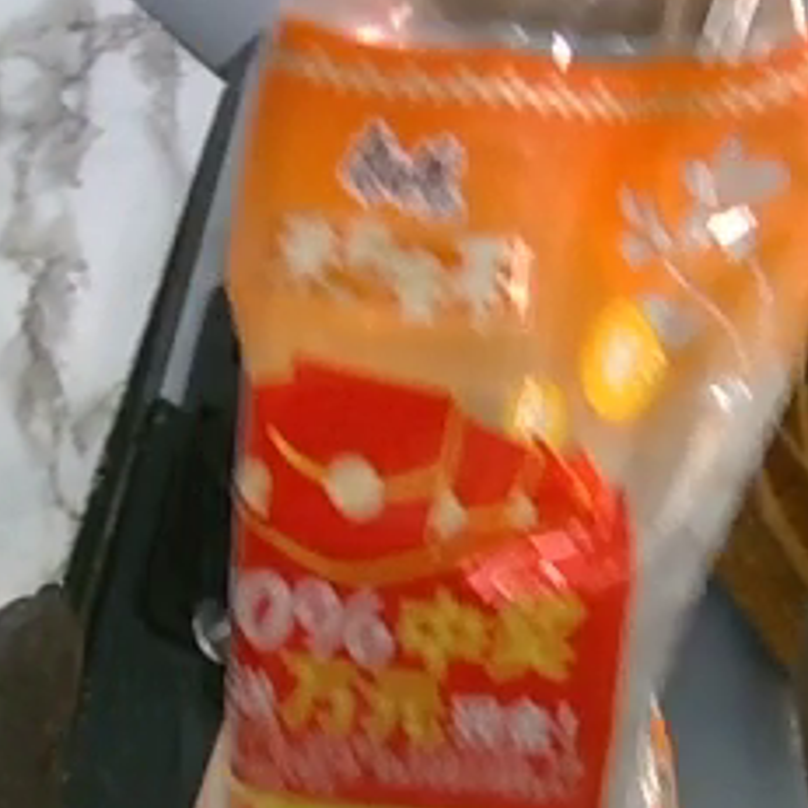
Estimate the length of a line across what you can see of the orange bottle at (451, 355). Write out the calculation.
True size ≈ 4.9 cm
Edge pixels: (238, 331), (780, 393)
Size in pixels = sqrt((780 - 238)^2 + (393 - 331)^2) = 546 px
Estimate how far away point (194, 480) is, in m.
0.554
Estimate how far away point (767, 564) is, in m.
0.881
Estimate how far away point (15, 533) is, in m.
0.478
